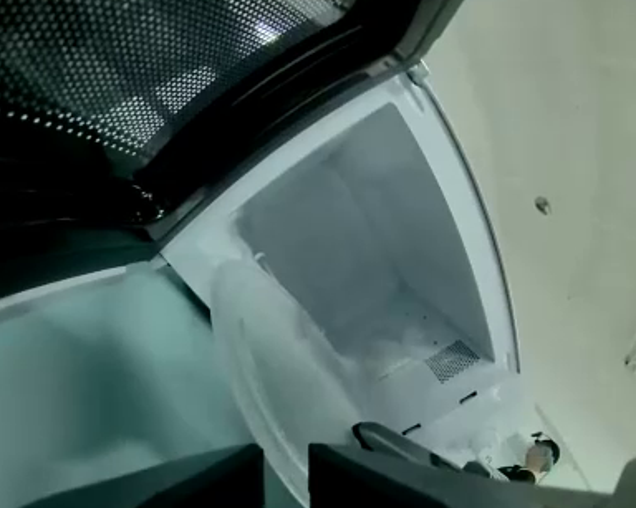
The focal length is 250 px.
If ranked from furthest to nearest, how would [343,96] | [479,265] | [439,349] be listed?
[439,349]
[479,265]
[343,96]

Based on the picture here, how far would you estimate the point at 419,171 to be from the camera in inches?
8.39

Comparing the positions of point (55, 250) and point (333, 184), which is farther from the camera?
point (333, 184)

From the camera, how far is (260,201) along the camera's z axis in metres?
0.423

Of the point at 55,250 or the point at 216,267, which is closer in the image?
the point at 55,250

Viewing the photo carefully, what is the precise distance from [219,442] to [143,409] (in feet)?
0.175

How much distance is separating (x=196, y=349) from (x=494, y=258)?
0.259 meters

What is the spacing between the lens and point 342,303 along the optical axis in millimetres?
484

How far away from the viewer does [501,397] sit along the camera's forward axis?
0.232 m

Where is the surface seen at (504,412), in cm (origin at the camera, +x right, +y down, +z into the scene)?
(22.8, 16.9, 22.6)

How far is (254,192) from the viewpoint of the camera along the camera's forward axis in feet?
0.604

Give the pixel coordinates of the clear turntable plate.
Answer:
[247, 341]

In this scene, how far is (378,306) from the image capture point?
1.559ft

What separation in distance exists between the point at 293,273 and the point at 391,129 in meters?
0.304

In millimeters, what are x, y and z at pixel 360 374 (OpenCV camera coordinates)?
(66, 173, 339)

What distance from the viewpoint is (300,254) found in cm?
45.1

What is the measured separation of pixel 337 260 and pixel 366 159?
0.197 meters

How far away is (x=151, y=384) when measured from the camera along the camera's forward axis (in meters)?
0.098
